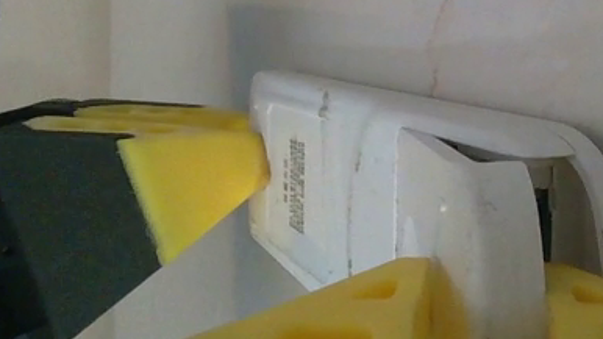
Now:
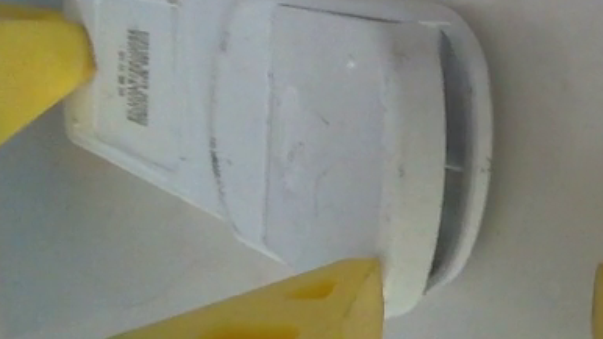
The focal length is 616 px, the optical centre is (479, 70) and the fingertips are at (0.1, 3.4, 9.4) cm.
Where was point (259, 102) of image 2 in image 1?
[387, 226]
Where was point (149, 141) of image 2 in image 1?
[305, 249]
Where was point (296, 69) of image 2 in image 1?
[413, 199]
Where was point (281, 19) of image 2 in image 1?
[403, 144]
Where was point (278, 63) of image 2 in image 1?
[402, 189]
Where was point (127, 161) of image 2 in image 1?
[290, 266]
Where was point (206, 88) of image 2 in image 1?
[341, 203]
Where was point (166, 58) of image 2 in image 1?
[317, 171]
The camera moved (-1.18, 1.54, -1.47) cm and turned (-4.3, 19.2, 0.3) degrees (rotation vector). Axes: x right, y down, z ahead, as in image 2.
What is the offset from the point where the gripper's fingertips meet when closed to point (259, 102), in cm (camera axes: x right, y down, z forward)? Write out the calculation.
Same point in image 1: (387, 226)
Lens distortion: small
With the camera's turn undone = (387, 226) rotated by (4.3, -19.2, -0.3) degrees = (160, 193)
Shift in x = 160 - 259 = -99 px
Pixels from centre = 160 - 479 = -319 px
Depth = (focal length * move right - pixels from centre * move ahead) / shift = (616 * (-1.18) - (-319) * (-1.47)) / (-99) = (-726.88 - 468.93) / (-99) = -1195.81 / (-99) = 12.1 cm
Right of the camera = (x - centre x) * depth / focal length = (259 - 479) * 12.1 / 616 = -4.3 cm
Down from the camera = (y - centre y) * depth / focal length = (102 - 70) * 12.1 / 616 = 0.6 cm
From the fingertips = (right, down, depth) - fingertips = (-4.3, 0.6, 12.1) - (0.1, 3.4, 9.4) = (-4.4, -2.8, 2.7) cm
Would the fingertips close on that exact spot? no
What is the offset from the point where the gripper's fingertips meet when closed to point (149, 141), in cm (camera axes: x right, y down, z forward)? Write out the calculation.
Same point in image 1: (305, 249)
Lens distortion: small
With the camera's turn undone = (305, 249) rotated by (4.3, -19.2, -0.3) degrees = (56, 227)
Shift in x = 56 - 149 = -93 px
Pixels from centre = 56 - 479 = -423 px
Depth = (focal length * move right - pixels from centre * move ahead) / shift = (616 * (-1.18) - (-423) * (-1.47)) / (-93) = (-726.88 - 621.81) / (-93) = -1348.69 / (-93) = 14.5 cm
Right of the camera = (x - centre x) * depth / focal length = (149 - 479) * 14.5 / 616 = -7.8 cm
Down from the camera = (y - centre y) * depth / focal length = (141 - 70) * 14.5 / 616 = 1.7 cm
From the fingertips = (right, down, depth) - fingertips = (-7.8, 1.7, 14.5) - (0.1, 3.4, 9.4) = (-7.9, -1.7, 5.1) cm
Would the fingertips close on that exact spot? no
